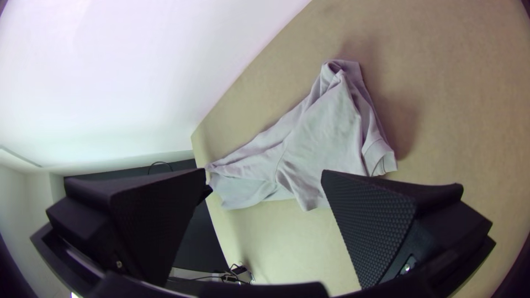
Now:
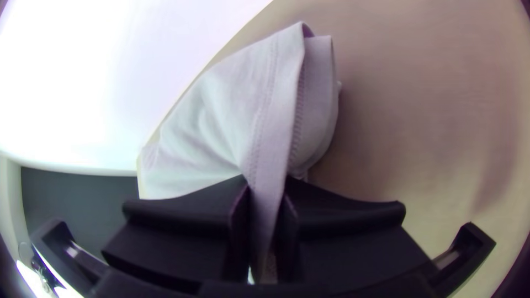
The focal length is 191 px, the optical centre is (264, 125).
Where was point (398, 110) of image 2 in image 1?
[374, 44]
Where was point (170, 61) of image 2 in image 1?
[247, 40]
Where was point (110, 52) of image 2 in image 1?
[204, 37]
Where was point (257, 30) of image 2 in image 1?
[307, 18]
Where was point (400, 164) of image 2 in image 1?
[378, 63]
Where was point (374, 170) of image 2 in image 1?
[370, 67]
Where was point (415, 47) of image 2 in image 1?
[377, 20]
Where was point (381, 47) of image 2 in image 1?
[364, 22]
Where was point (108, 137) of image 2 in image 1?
[174, 114]
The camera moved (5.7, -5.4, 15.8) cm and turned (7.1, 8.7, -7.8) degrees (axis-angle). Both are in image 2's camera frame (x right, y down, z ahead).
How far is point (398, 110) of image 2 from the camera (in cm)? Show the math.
Match in image 1: (374, 44)
Lens distortion: too large to triangulate
Depth by eye ~ 7.5 cm
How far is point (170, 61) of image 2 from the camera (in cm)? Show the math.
Match in image 1: (247, 40)
Lens distortion: too large to triangulate
Depth by eye ~ 22.9 cm
